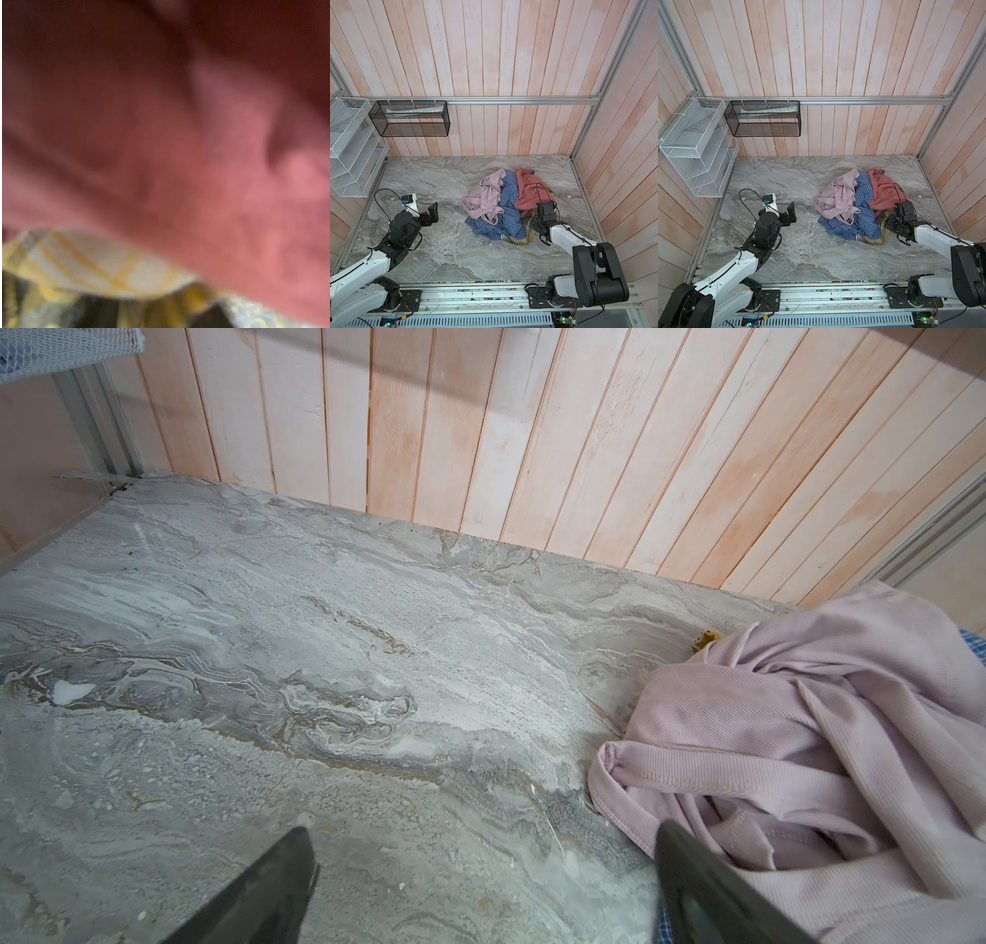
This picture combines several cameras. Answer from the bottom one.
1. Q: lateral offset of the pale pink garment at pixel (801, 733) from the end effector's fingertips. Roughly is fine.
Looks like 8 in right.
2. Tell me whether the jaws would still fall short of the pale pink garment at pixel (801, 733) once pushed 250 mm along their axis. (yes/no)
no
